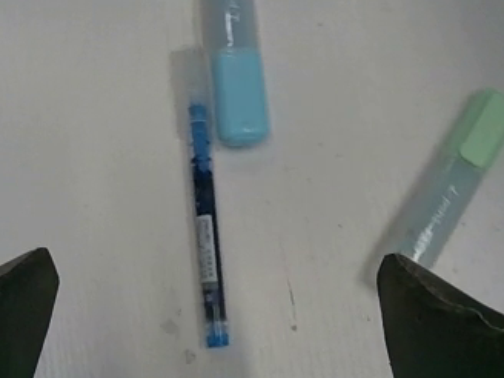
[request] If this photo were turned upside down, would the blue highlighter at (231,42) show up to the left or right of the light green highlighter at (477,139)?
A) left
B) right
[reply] B) right
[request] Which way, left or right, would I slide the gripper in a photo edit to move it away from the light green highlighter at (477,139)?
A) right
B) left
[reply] B) left
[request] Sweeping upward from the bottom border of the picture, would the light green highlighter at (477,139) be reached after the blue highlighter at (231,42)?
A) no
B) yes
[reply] A) no
